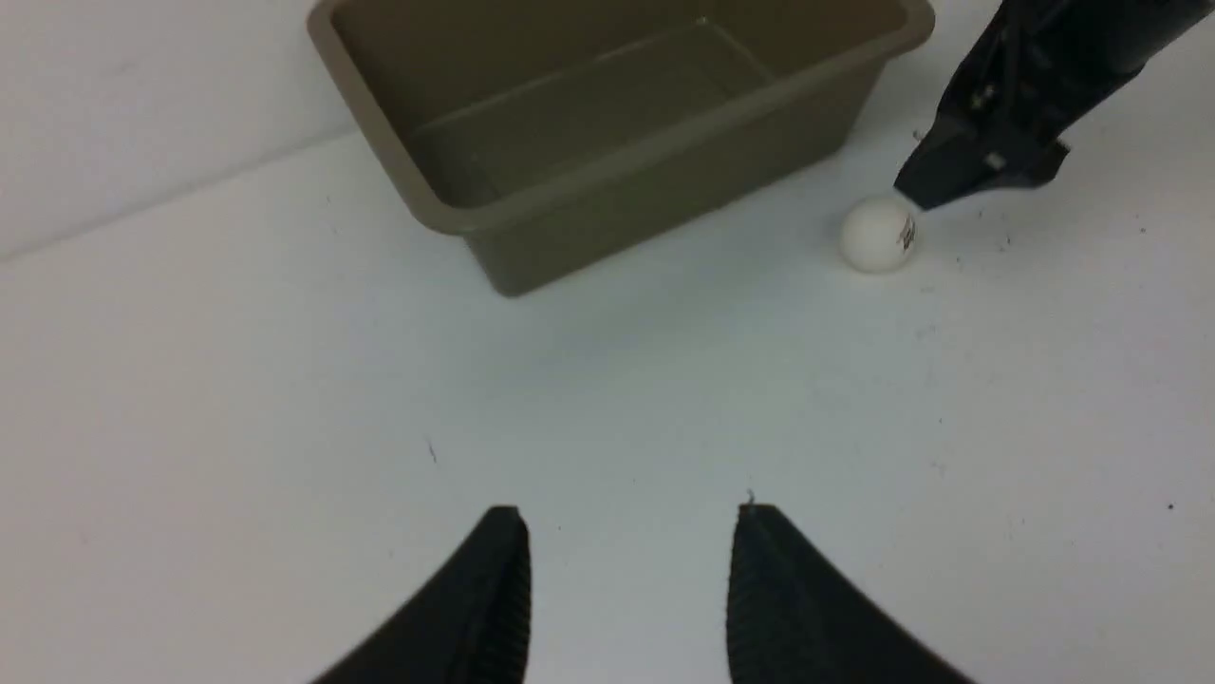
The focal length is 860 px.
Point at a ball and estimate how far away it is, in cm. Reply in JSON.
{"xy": [879, 221], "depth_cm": 46.5}
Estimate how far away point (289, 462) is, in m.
0.422
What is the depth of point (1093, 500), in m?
0.394
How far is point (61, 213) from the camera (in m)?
0.517
